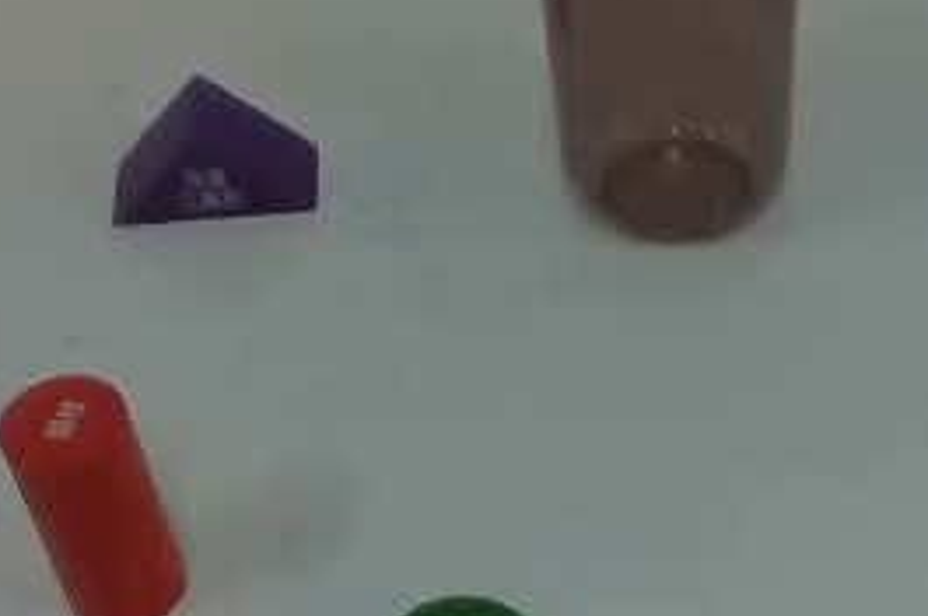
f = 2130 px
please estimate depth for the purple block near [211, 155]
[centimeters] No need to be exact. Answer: Approx. 60 cm.
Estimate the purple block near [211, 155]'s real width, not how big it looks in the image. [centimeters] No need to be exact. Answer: Approx. 5 cm.
